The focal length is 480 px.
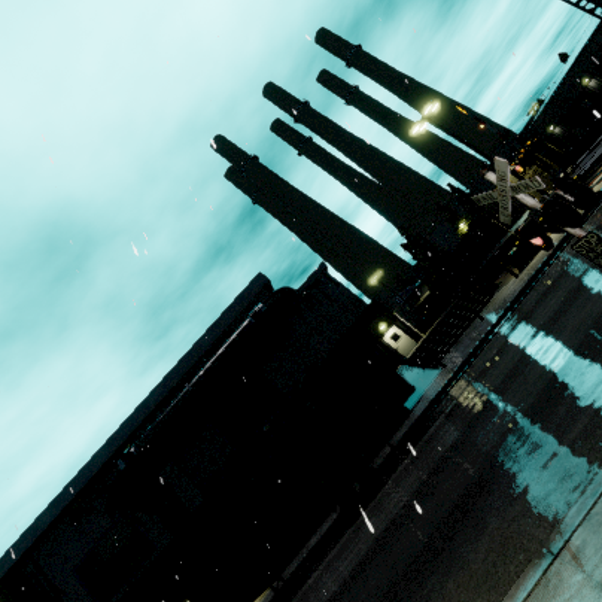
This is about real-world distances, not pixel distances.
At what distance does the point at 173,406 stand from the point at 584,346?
763 inches

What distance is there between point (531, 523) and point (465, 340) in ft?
67.3

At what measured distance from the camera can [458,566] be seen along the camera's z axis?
286 inches

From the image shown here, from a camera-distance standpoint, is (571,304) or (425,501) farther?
(571,304)

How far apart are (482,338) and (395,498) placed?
9.19 metres

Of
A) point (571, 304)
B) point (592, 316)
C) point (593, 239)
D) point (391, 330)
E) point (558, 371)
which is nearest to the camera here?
point (593, 239)

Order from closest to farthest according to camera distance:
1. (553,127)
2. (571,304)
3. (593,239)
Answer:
(593,239), (571,304), (553,127)

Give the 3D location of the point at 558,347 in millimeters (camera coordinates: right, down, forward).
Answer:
(5706, 1034, 11075)

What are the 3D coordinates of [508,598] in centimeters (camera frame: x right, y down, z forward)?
(204, 294, 495)

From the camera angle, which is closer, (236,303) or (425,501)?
(425,501)

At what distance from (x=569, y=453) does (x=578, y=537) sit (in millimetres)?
2356

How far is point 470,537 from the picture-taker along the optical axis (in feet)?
25.2

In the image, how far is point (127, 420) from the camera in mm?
24624

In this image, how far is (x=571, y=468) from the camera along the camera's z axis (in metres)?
6.49

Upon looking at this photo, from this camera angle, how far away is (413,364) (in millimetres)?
28993

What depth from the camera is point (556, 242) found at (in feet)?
74.7

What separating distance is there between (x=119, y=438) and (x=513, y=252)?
2302 centimetres

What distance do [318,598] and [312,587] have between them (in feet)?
6.24

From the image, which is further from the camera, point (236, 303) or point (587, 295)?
point (236, 303)

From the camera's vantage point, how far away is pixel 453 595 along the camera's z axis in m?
6.75

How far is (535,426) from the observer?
343 inches

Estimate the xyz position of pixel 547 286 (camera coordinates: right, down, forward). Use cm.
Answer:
(893, -54, 1799)

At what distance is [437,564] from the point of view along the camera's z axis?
8036 millimetres
